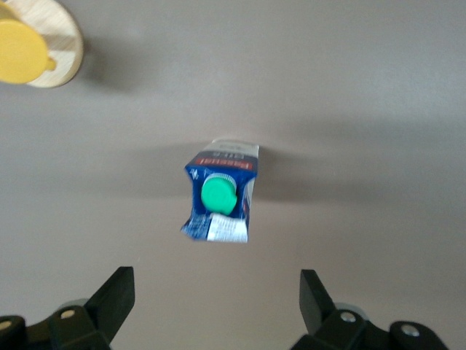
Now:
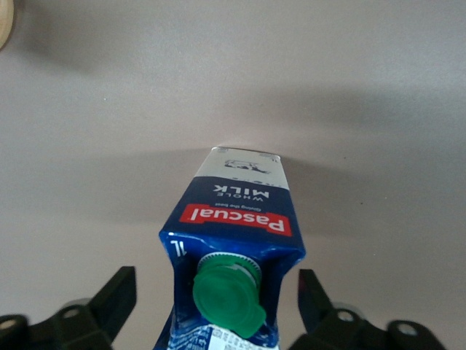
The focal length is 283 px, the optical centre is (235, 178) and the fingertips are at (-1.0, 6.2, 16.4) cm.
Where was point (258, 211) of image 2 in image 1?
[235, 162]
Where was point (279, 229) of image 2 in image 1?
[246, 167]
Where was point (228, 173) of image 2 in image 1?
[221, 150]
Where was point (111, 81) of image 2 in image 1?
[143, 97]
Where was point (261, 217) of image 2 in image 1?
[236, 163]
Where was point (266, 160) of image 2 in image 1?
[248, 145]
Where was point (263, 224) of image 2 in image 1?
[237, 166]
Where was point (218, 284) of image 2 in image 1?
[214, 188]
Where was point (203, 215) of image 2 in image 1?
[206, 162]
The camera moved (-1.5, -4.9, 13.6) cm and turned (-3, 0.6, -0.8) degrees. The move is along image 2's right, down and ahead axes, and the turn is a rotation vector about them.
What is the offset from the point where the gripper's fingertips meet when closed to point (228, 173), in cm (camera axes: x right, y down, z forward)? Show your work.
Match in image 1: (221, 150)
Lens distortion: small
With the camera's turn undone = (221, 150) rotated by (3, -0.6, 0.8) degrees = (218, 135)
Parallax in y = 135 - 173 = -38 px
Pixels from centre = 135 - 178 = -43 px
Depth = (focal length · move down - pixels from centre · move ahead) / parallax = (283 · (-4.9) - (-43) · 13.6) / (-38) = (-1386.7 - (-584.8)) / (-38) = -801.9 / (-38) = 21.1 cm
Right of the camera = (x - centre x) · depth / focal length = (228 - 235) · 21.1 / 283 = -0.5 cm
Down from the camera = (y - centre y) · depth / focal length = (173 - 178) · 21.1 / 283 = -0.4 cm
From the fingertips = (right, down, depth) - fingertips = (-0.5, -0.4, 21.1) - (-1.0, 6.2, 16.4) = (0.5, -6.6, 4.7) cm
Is that point where the fingertips would close? no
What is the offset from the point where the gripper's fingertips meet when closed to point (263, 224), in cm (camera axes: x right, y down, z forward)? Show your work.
Match in image 1: (237, 166)
Lens distortion: small
With the camera's turn undone = (237, 166) rotated by (3, -0.6, 0.8) degrees = (234, 151)
Parallax in y = 151 - 224 = -73 px
Pixels from centre = 151 - 178 = -27 px
Depth = (focal length · move down - pixels from centre · move ahead) / parallax = (283 · (-4.9) - (-27) · 13.6) / (-73) = (-1386.7 - (-367.2)) / (-73) = -1019.5 / (-73) = 14.0 cm
Right of the camera = (x - centre x) · depth / focal length = (263 - 235) · 14.0 / 283 = 1.4 cm
Down from the camera = (y - centre y) · depth / focal length = (224 - 178) · 14.0 / 283 = 2.3 cm
From the fingertips = (right, down, depth) - fingertips = (1.4, 2.3, 14.0) - (-1.0, 6.2, 16.4) = (2.4, -3.9, -2.4) cm
Is that point where the fingertips would close? no
